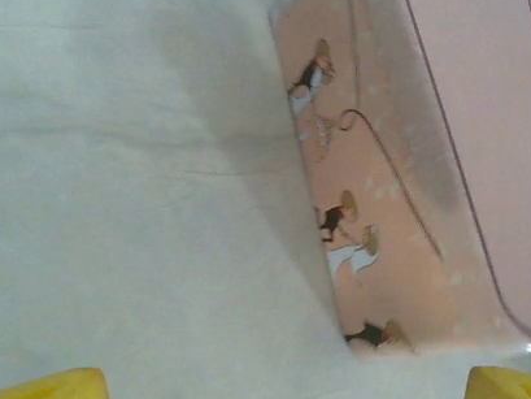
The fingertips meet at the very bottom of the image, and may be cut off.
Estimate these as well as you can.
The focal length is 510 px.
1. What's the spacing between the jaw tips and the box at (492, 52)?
0.133 m
